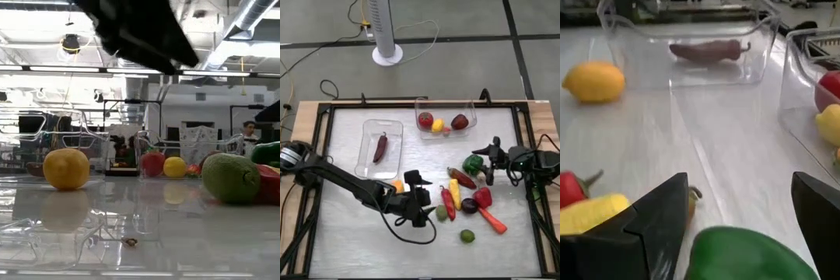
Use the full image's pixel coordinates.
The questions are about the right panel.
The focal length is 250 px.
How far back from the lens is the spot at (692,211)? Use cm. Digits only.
23.6

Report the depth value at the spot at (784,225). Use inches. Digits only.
9.2

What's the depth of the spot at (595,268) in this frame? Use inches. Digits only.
1.7

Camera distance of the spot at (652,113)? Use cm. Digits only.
37.1

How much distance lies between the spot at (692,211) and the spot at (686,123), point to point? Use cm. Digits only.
14.8

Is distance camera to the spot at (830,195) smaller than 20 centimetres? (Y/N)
Y

